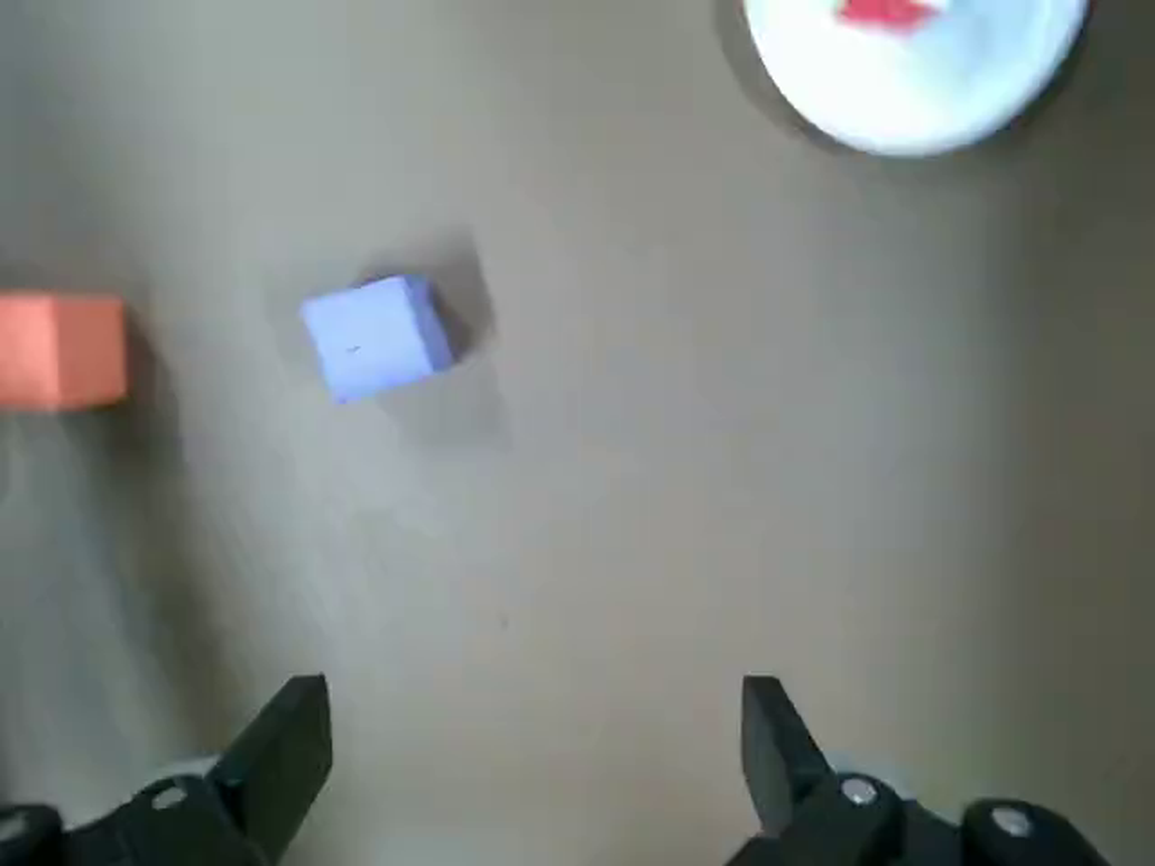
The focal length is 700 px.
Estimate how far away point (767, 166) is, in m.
0.42
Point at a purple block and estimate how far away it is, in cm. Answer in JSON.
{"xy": [379, 332], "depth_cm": 38.0}
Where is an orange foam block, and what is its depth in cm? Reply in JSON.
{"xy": [62, 343], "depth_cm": 40.1}
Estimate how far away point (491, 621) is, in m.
0.48
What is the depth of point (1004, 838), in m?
0.09
